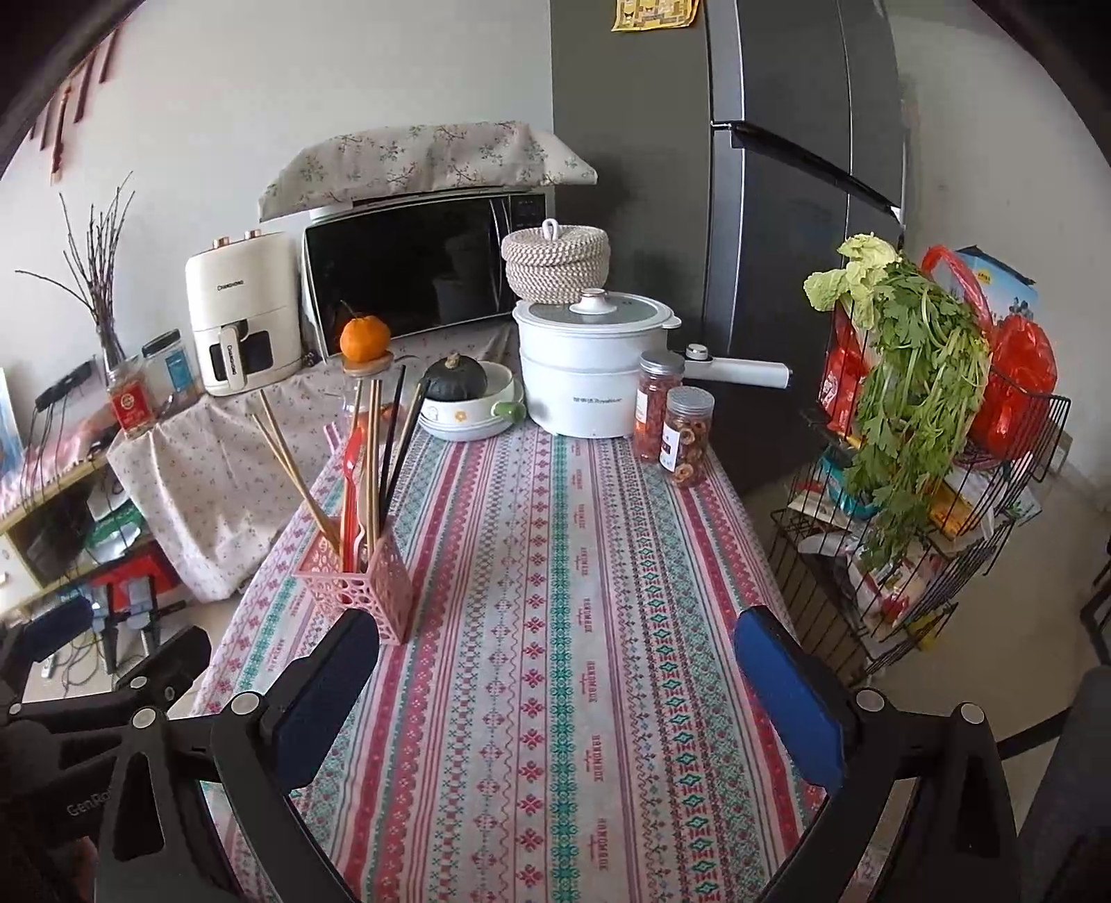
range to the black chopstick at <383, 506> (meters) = 0.335
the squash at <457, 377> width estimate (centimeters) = 9.3
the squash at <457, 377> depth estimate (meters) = 0.597
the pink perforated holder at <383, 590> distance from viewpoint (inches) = 13.1
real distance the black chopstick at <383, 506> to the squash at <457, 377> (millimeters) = 316
